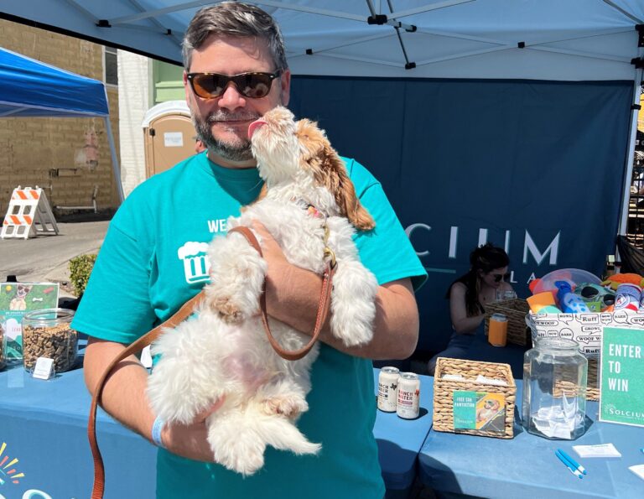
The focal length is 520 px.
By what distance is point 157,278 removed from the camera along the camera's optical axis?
1.35 m

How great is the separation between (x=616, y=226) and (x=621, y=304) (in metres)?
3.16

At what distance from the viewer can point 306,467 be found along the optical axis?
51.1 inches

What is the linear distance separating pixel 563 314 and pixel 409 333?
1.75 m

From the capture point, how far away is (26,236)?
1266 centimetres

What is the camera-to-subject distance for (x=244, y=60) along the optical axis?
139cm

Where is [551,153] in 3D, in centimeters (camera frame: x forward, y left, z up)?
(561, -246, 104)

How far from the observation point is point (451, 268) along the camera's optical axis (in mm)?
5918

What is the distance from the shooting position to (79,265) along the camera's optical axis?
5.27m

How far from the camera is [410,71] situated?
573 centimetres

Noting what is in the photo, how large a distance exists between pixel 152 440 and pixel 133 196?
2.05 ft

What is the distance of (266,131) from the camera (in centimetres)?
136

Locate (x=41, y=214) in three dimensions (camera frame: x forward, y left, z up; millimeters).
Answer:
(13719, 7373, 926)

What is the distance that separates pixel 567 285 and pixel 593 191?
2778 millimetres

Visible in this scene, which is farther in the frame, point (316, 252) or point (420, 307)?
point (420, 307)

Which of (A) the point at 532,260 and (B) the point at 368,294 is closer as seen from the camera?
(B) the point at 368,294

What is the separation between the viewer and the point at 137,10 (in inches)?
177

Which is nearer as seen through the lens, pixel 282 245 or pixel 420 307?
pixel 282 245

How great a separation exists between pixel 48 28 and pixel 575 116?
499cm

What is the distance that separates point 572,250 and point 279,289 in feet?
17.4

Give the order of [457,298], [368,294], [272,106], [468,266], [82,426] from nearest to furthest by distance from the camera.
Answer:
[368,294], [272,106], [82,426], [457,298], [468,266]

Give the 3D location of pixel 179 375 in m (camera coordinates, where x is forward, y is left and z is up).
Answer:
(1.14, 0.31, -0.27)

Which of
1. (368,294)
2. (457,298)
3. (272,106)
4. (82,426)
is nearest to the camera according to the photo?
(368,294)
